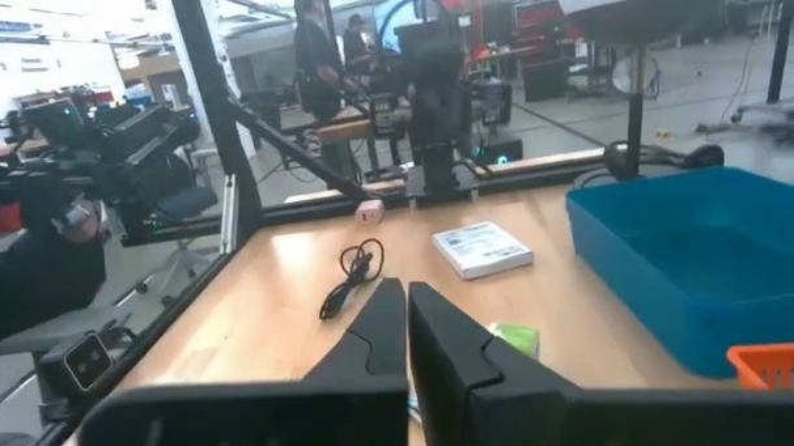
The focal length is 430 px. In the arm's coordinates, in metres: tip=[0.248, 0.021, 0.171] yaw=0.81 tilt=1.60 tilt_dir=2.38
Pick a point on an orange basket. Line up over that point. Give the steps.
Orange basket: at (763, 361)
Where the gripper would land: below the picture
Offset right in the picture ≈ 0.184 m
Offset up in the picture ≈ 0.104 m
Picture right, in the arm's axes = (cos(yaw), sin(yaw)) = (cos(0.81), sin(0.81)) = (0.689, 0.724)
Picture up, in the arm's axes = (-sin(yaw), cos(yaw)) = (-0.724, 0.689)
Move = offset right * picture right + offset up * picture up = 0.184 * (0.689, 0.724) + 0.104 * (-0.724, 0.689) = (0.051, 0.205) m
Target = tip + move = (0.248, 0.021) + (0.051, 0.205) = (0.299, 0.226) m
Length of the move = sqrt(0.051^2 + 0.205^2) = 0.211 m
Lined up before moving (within 0.02 m)? 0.211 >= 0.02, so no
